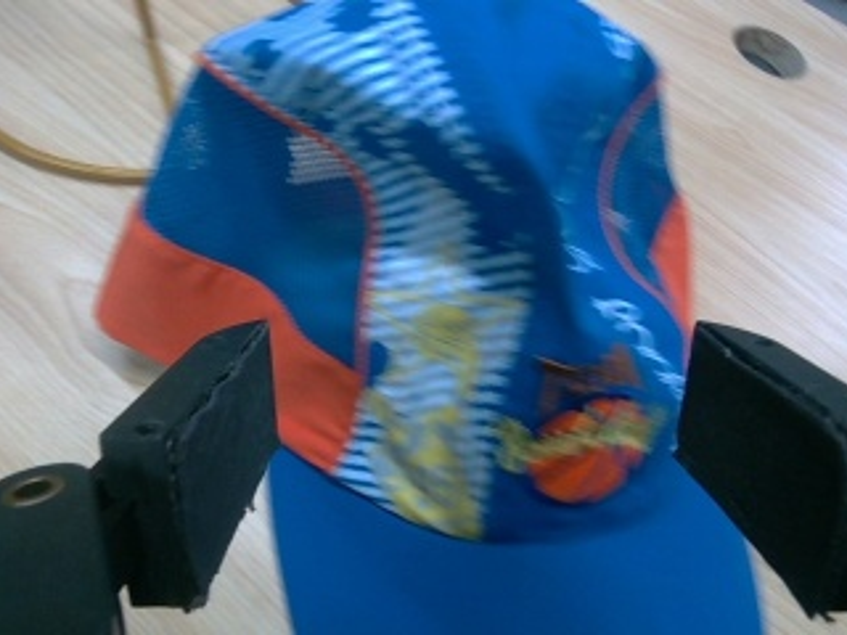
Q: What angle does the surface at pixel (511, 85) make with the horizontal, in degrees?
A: 27
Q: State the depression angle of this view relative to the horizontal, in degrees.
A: 59
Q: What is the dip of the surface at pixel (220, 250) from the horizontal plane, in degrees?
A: 59
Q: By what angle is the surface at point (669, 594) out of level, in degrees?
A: 7
